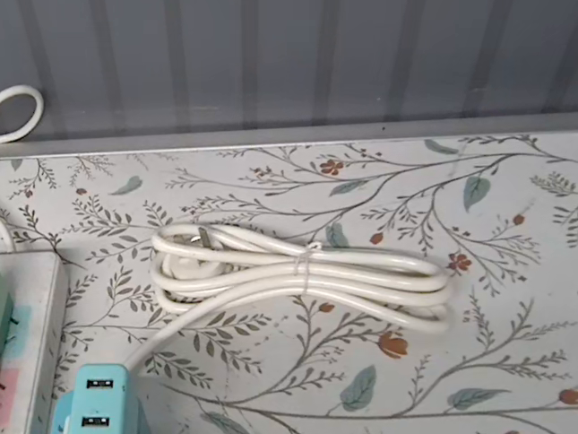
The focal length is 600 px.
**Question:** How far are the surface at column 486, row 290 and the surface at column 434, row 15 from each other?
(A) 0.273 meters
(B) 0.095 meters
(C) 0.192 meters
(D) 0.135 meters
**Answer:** C

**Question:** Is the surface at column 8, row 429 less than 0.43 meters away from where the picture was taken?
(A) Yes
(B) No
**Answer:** A

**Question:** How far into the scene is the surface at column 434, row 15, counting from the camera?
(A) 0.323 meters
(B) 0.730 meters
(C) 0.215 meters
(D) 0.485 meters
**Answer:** D

